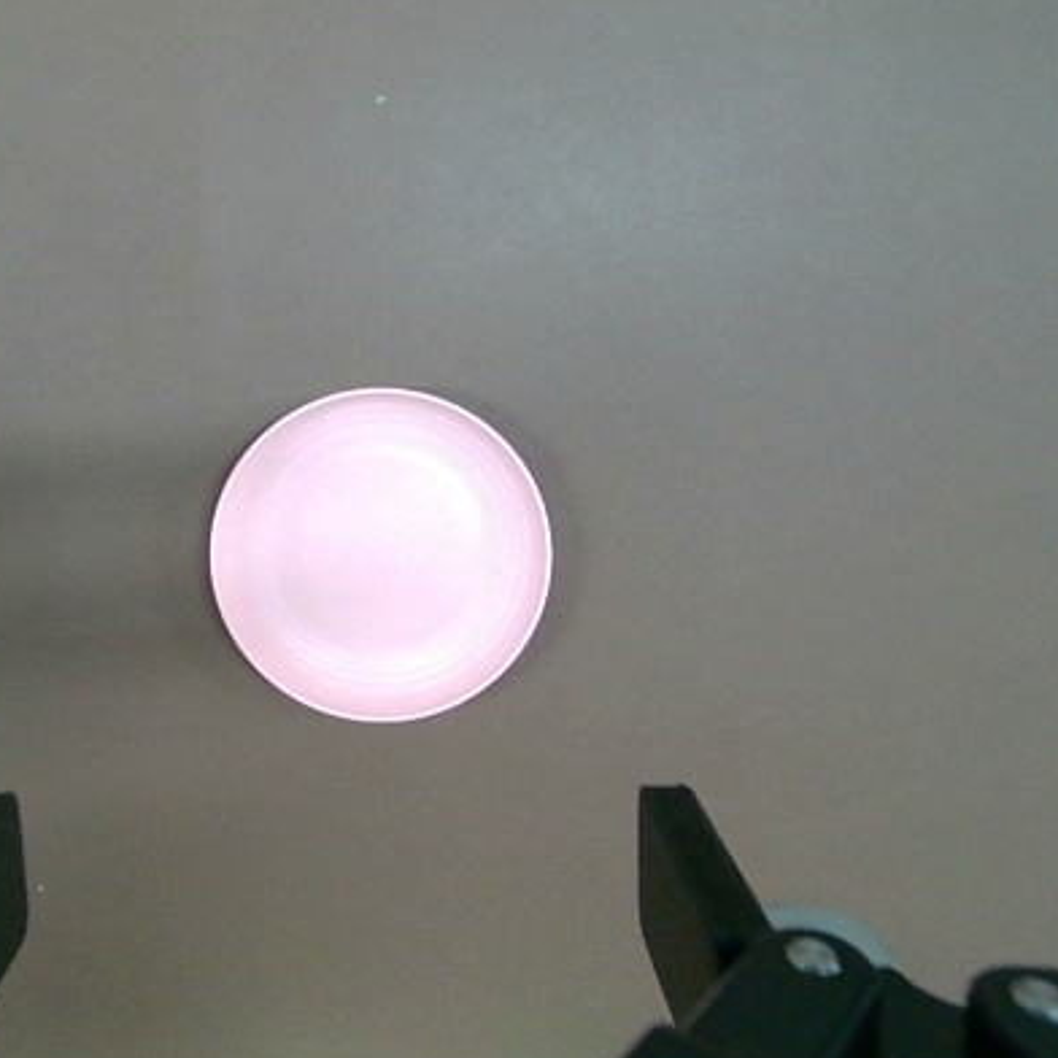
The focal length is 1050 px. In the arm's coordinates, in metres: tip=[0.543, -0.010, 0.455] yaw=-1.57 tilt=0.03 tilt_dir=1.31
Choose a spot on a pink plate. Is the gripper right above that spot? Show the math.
Pink plate: at (379, 551)
Where the gripper would land: (398, 448)
Gap right in the image: about -0.011 m
Gap up in the image: about -0.061 m
Image right, in the arm's axes = (cos(yaw), sin(yaw)) = (cos(-1.57), sin(-1.57)) = (0.001, -1.000)
Image up, in the arm's axes = (-sin(yaw), cos(yaw)) = (1.000, 0.001)
Move = gap right * image right + gap up * image up = -0.011 * (0.001, -1.000) + (-0.061) * (1.000, 0.001) = (-0.061, 0.011) m
Goal = tip + move = (0.543, -0.010) + (-0.061, 0.011) = (0.482, 0.001) m
Length of the move = sqrt((-0.061)^2 + 0.011^2) = 0.062 m
Lined up (within 0.02 m)? 0.062 >= 0.02, so no
